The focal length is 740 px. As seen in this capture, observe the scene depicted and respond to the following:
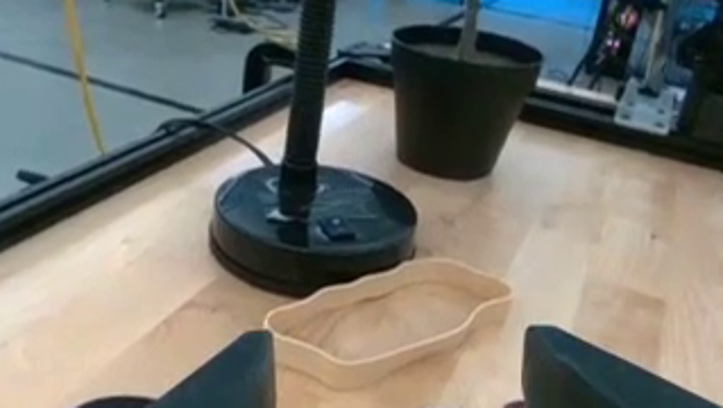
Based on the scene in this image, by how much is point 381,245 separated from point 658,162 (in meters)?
0.386

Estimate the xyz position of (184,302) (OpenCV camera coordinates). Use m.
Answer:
(-0.094, 0.052, 0.384)

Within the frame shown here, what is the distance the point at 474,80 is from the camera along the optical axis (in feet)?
1.751

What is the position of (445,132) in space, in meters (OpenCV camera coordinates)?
(0.063, -0.054, 0.563)

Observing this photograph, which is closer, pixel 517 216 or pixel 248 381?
pixel 248 381

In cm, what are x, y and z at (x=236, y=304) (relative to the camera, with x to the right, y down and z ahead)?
(-6.7, 5.4, 38.9)

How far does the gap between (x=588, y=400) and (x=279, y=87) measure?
61.1 centimetres

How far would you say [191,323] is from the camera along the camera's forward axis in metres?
0.370

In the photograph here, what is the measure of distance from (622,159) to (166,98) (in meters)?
2.681

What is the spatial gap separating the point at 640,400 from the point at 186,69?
3.611 m

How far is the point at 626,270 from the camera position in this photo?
0.486m

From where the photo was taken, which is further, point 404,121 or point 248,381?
point 404,121

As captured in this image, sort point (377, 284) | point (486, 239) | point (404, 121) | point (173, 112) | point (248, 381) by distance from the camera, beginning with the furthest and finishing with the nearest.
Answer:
point (173, 112)
point (404, 121)
point (486, 239)
point (377, 284)
point (248, 381)

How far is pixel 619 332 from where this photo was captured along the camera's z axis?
0.419 metres

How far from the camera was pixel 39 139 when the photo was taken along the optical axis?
257.0 cm

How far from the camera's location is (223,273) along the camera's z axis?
0.417 m

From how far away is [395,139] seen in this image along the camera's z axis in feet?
2.125

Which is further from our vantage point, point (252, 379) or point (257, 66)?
point (257, 66)

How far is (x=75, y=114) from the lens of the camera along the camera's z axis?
2.849 meters

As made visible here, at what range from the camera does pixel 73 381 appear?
1.042 feet

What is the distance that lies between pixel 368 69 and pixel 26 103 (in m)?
2.503

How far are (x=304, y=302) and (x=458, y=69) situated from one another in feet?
0.765

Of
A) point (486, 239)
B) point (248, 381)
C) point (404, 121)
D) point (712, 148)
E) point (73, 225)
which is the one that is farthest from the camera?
point (712, 148)
